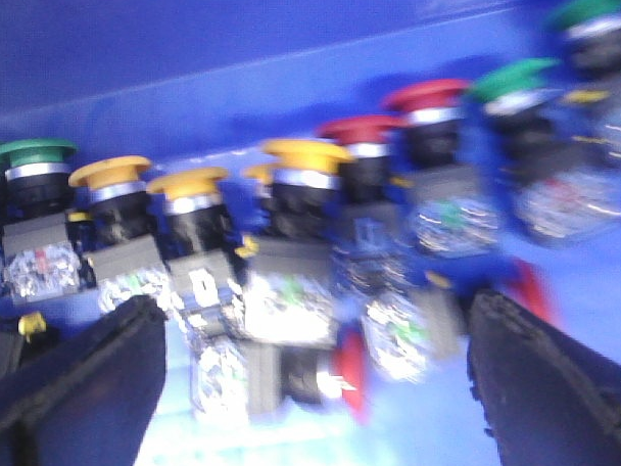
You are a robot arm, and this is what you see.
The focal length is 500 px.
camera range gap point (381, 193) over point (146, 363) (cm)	12.2
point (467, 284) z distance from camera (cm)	22.9
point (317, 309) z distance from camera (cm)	19.9
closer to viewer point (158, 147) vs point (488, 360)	point (488, 360)
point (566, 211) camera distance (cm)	21.1
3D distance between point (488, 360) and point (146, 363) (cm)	6.6
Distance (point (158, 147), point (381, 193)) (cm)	12.3
